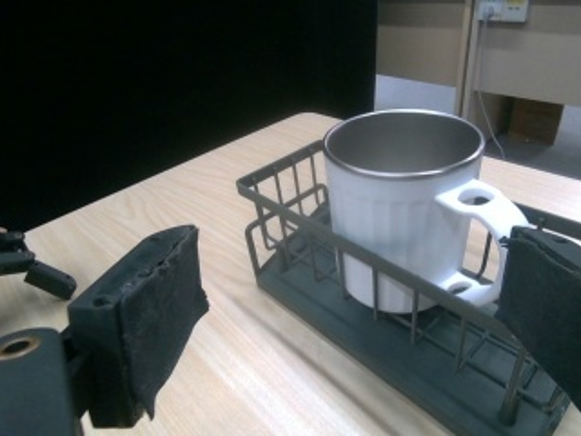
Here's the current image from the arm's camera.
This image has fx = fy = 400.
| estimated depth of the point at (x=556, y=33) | 51.6 inches. |
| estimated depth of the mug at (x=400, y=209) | 7.5 inches. |
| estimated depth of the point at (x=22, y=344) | 2.4 inches. |
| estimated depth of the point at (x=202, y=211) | 18.3 inches. |
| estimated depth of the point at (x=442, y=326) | 9.9 inches. |
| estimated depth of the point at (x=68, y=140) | 31.5 inches. |
